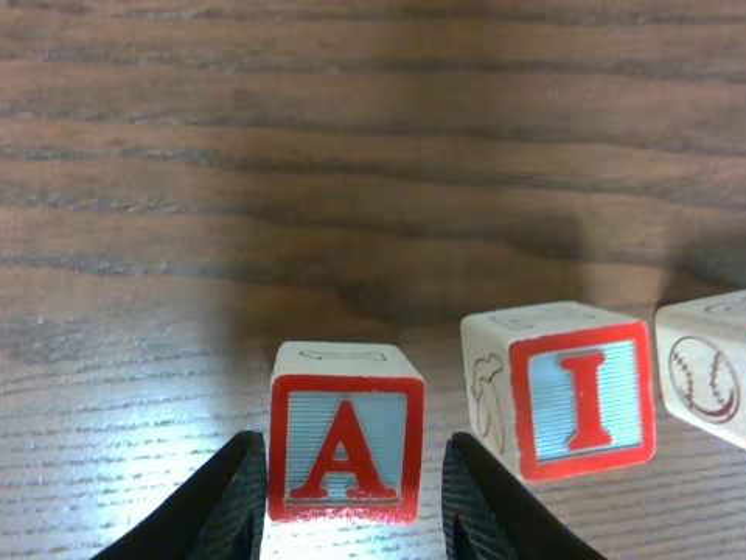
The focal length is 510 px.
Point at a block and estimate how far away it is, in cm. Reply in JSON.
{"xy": [348, 388], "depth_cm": 9.1}
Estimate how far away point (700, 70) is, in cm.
12.8
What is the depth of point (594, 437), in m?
0.099
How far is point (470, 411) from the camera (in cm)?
12.7
